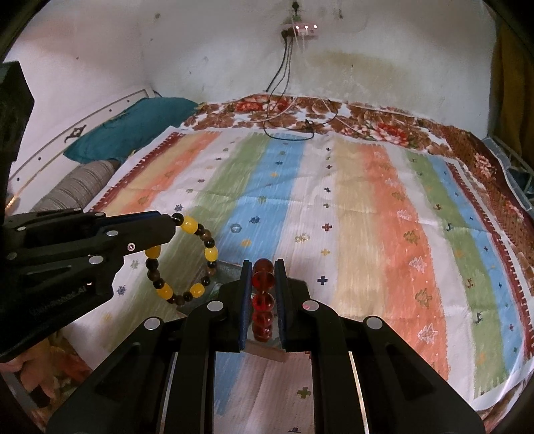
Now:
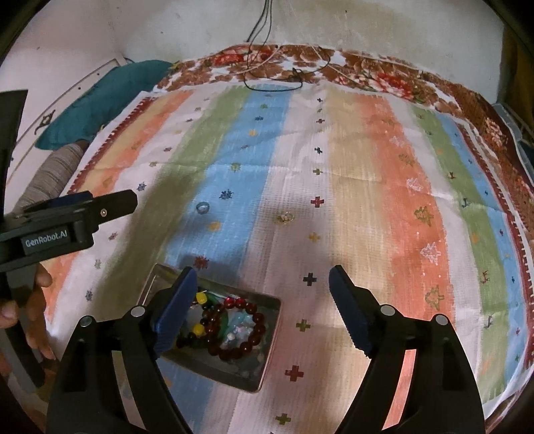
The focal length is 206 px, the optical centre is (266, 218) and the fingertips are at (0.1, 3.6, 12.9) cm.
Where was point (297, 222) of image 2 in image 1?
[311, 241]
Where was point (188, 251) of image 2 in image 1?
[223, 259]
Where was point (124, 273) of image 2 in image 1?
[162, 274]
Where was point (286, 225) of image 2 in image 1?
[303, 243]
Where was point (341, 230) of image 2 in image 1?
[346, 247]
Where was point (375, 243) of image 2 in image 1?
[372, 257]
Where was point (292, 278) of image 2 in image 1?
[308, 281]
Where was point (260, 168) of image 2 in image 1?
[282, 202]
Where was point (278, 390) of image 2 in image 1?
[298, 367]
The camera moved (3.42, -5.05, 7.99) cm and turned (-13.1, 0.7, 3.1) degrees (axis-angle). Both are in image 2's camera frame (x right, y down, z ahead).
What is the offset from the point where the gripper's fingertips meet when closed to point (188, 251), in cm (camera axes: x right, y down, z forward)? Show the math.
Same point in image 1: (223, 259)
Lens distortion: small
Corrected for the turn = (223, 259) rotated by (13.1, -0.7, -3.1) degrees = (222, 214)
Parallax in y = 214 - 251 = -37 px
Pixels from centre = 214 - 218 = -4 px
Depth = (focal length * move down - pixels from centre * move ahead) / parallax = (206 * (-5.05) - (-4) * 7.99) / (-37) = (-1040.3 - (-31.96)) / (-37) = -1008.34 / (-37) = 27.3 cm
Right of the camera ≈ -11.1 cm
Down from the camera ≈ 4.7 cm
From the fingertips = (right, down, depth) - fingertips = (-11.1, 4.7, 27.3) - (0.1, 3.6, 12.9) = (-11.2, 1.1, 14.4) cm
Between the fingers? no
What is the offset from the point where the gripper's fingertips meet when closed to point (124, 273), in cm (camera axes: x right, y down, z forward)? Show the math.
Same point in image 1: (162, 274)
Lens distortion: too large to triangulate
Estimated depth ≈ 24.8 cm
Right of the camera ≈ -21.4 cm
Down from the camera ≈ 8.4 cm
From the fingertips = (right, down, depth) - fingertips = (-21.4, 8.4, 24.8) - (0.1, 3.6, 12.9) = (-21.5, 4.8, 11.9) cm
Between the fingers? no
